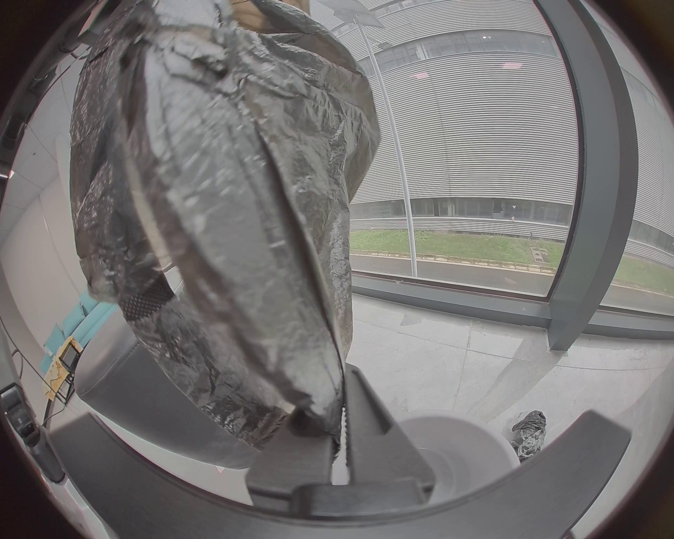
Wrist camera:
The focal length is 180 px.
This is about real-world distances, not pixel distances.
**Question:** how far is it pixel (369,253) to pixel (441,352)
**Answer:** 431 mm

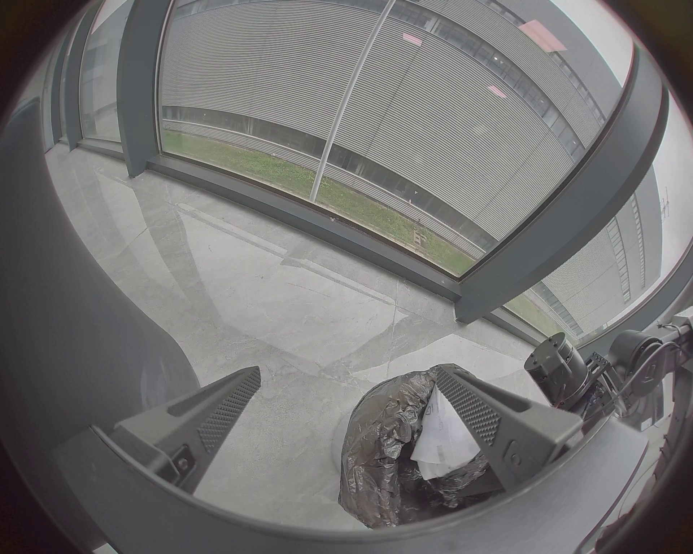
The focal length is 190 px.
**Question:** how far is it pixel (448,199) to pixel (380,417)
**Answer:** 539 mm

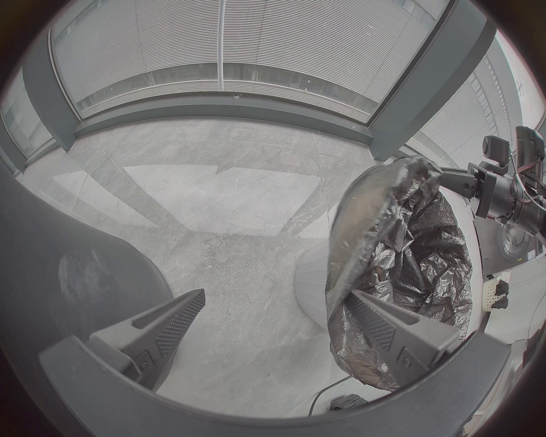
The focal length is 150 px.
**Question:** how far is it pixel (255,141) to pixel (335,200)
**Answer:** 289 mm

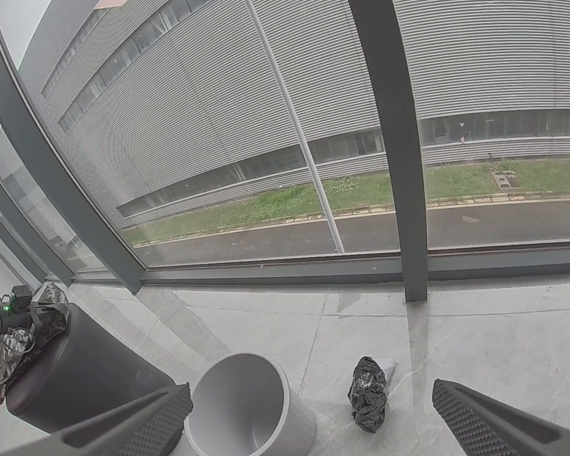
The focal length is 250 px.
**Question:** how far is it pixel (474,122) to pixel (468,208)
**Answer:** 233 mm

